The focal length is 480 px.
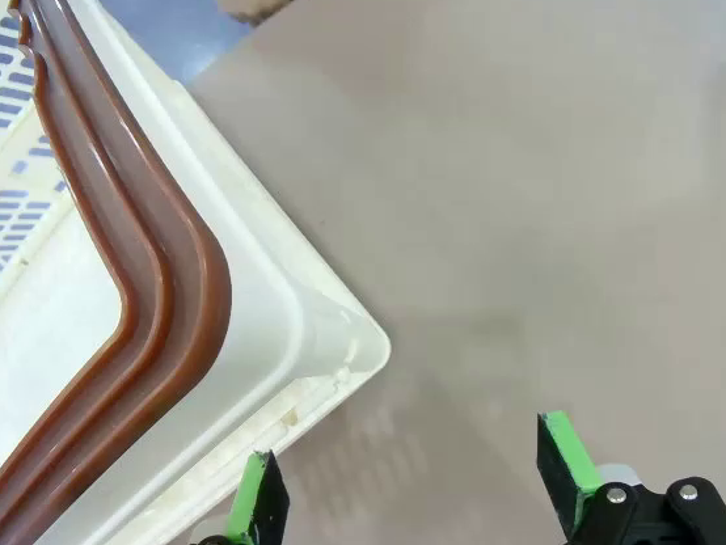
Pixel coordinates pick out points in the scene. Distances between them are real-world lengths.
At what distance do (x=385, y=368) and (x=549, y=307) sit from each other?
0.310 feet

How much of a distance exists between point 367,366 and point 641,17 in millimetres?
302

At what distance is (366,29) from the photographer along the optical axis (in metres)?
0.28

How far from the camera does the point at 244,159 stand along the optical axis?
275mm

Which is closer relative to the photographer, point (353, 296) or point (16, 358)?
point (353, 296)

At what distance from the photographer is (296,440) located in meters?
0.24

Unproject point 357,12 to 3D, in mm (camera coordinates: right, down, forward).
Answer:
(-5, -173, 284)

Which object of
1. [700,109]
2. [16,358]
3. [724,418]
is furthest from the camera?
[16,358]

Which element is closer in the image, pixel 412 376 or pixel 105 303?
pixel 412 376

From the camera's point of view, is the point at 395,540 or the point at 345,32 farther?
the point at 345,32

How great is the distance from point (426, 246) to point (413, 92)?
9.5 centimetres

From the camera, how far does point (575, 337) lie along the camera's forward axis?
238 millimetres

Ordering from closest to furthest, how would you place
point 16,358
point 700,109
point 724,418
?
point 724,418, point 700,109, point 16,358

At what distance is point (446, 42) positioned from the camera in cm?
27.3

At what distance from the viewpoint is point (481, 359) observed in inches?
9.52

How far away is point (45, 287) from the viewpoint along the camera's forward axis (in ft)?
0.99

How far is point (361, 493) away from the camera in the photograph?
237 mm

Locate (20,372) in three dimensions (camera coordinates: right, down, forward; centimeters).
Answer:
(-26.0, 7.2, 28.8)

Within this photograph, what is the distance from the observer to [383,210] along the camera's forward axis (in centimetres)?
26.0

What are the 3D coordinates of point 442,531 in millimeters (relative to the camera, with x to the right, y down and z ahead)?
(42, 140, 229)

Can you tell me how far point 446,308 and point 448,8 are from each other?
0.20 m

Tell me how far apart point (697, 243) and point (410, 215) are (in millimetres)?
177

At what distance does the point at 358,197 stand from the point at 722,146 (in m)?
0.24
